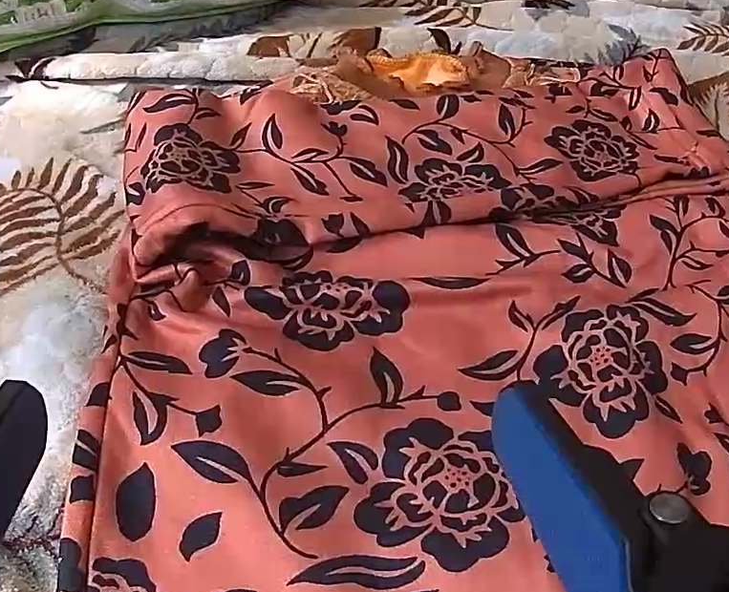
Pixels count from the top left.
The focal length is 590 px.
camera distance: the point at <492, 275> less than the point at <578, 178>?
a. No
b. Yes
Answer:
b
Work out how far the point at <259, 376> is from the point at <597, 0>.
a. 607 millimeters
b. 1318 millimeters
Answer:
a
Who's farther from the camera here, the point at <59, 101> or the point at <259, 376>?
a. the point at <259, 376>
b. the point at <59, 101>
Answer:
b
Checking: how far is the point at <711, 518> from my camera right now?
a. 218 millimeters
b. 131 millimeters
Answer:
a
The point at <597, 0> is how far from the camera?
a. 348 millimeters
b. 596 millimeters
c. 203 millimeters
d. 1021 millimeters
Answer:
b
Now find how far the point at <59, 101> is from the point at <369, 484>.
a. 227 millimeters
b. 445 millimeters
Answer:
b
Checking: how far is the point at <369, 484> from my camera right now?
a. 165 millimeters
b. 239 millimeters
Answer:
b
